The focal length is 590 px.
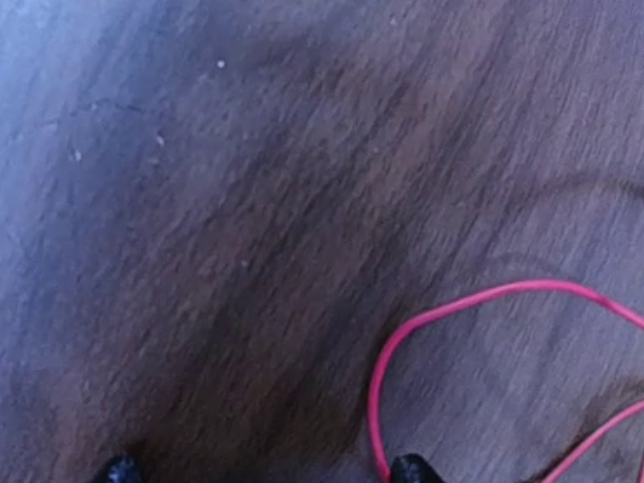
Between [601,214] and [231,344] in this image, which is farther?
[601,214]

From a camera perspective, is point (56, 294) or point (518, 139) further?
point (518, 139)

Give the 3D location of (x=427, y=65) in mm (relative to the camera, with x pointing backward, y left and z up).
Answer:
(-106, -20, 32)

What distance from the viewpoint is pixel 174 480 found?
0.323 ft

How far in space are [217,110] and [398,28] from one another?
3.7 centimetres

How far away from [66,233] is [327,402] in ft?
0.18

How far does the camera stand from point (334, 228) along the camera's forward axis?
0.10 meters

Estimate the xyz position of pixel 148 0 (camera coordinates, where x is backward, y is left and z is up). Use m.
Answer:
(-0.088, 0.028, 0.039)

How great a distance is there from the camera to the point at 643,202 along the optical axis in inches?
5.10

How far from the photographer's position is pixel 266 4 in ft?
0.31

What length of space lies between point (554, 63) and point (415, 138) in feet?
0.13

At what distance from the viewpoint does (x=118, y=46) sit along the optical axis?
0.287 ft

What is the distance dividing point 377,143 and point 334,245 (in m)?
0.02

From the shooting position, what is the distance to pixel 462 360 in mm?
115

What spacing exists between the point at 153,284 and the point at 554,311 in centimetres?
8.4

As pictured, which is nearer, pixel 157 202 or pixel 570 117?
pixel 157 202

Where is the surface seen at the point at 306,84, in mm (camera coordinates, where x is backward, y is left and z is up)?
(-99, 2, 27)

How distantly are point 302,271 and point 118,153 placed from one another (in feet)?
0.12

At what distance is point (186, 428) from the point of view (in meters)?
0.10

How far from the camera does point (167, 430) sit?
9.7 centimetres

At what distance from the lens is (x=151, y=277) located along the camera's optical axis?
94mm
